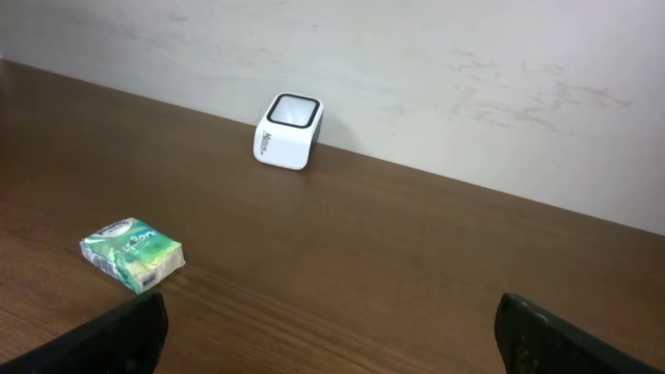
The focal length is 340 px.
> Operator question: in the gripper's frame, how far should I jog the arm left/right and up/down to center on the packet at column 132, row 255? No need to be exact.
To line the gripper up with the packet at column 132, row 255 in its own frame, it should move 17 cm to the left and 11 cm down.
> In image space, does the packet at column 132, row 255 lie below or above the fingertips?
The packet at column 132, row 255 appears above the fingertips in the image.
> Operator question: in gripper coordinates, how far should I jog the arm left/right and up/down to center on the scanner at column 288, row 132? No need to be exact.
It's 7 cm to the left and 7 cm down in the gripper's frame.
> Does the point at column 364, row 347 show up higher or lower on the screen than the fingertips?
The point at column 364, row 347 is lower in the picture.
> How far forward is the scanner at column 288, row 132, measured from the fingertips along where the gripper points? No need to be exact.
44 cm forward.
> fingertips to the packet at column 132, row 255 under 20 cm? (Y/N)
N
